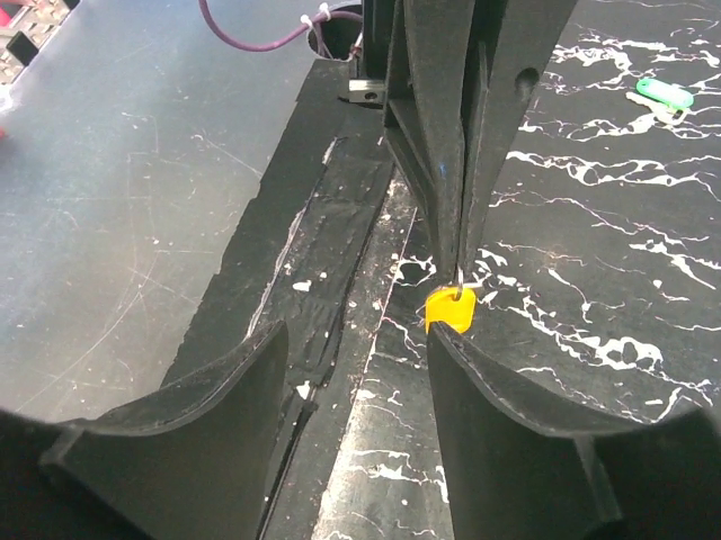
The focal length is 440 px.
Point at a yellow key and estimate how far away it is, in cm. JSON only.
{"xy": [448, 309], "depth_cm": 19.4}
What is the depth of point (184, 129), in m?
0.471
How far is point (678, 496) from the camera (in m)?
0.036
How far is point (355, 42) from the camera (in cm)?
50.7
